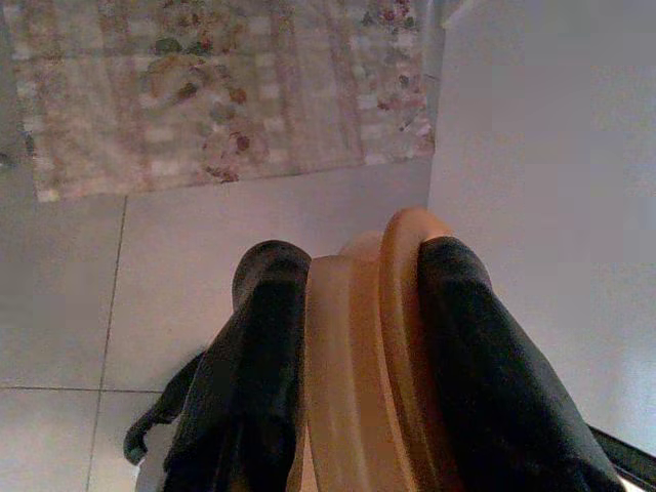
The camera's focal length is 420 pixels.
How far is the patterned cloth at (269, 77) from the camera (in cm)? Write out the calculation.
Actual size ≈ 60.1 cm
Edge pixels: (20, 101), (420, 63)
Size in the image = √((420 − 20)² + (101 − 63)²) = 402 px
Depth = focal length × actual size ÷ size in the image = 420 × 60.1 ÷ 402 = 62.8 cm
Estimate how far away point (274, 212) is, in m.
0.66
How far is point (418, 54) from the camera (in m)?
0.70
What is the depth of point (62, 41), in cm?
57.8
